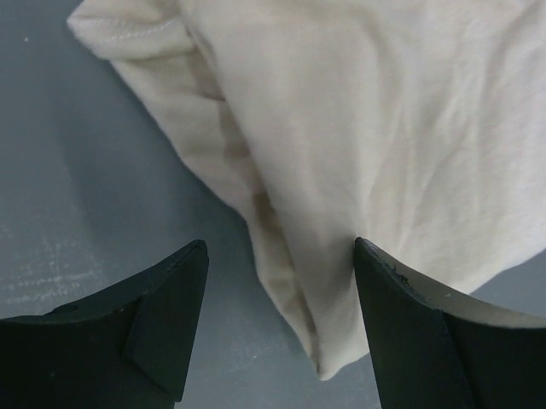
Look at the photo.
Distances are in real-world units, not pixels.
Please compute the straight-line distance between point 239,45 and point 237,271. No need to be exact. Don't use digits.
ten centimetres
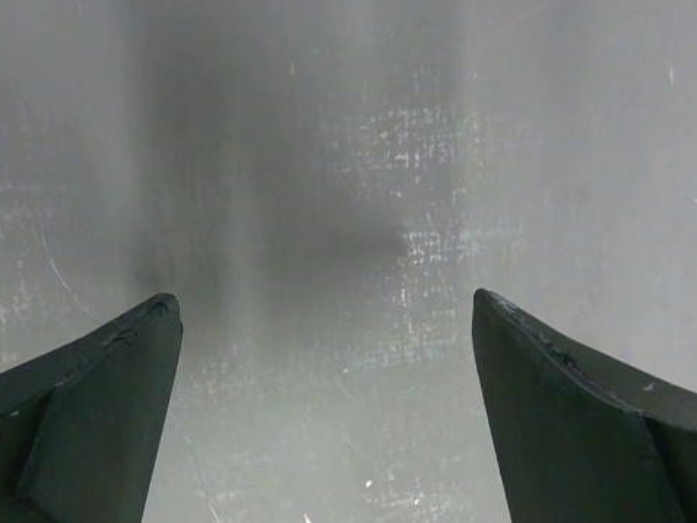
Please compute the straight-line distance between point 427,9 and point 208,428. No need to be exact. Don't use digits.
fourteen centimetres
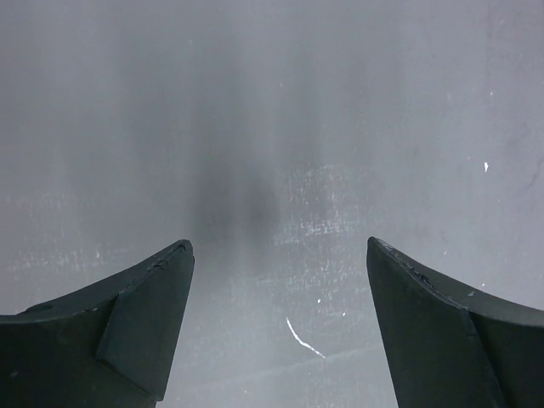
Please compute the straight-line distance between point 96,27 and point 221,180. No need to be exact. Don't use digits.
ten centimetres
